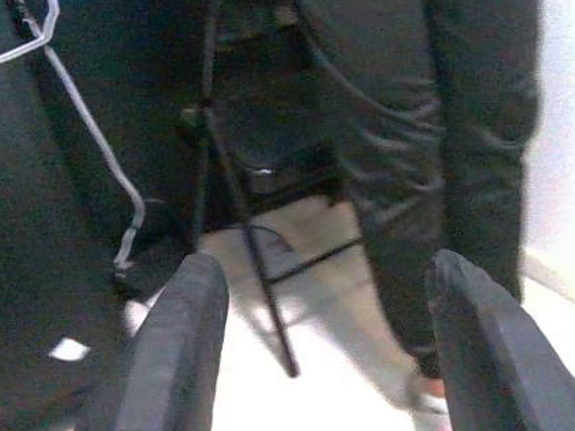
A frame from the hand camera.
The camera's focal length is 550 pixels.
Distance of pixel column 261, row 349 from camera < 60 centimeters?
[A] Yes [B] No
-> B
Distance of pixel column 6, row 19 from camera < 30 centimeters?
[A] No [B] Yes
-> A
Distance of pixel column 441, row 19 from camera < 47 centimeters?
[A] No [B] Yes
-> A
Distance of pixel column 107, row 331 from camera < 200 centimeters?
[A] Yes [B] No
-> A
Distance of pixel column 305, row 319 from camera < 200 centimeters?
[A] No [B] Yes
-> B
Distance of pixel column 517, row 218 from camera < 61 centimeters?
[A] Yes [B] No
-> B
